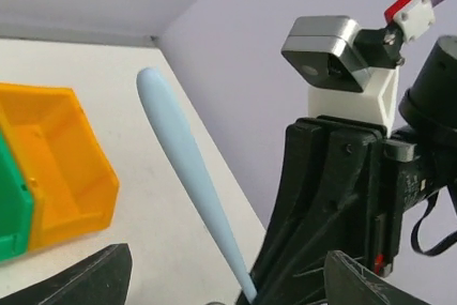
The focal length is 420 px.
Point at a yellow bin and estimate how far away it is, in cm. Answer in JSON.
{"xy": [66, 170], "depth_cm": 55.7}
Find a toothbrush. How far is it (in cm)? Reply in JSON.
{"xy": [167, 118], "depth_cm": 17.0}
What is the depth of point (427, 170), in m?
0.29
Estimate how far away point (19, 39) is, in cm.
61.9
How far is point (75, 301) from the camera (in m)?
0.10
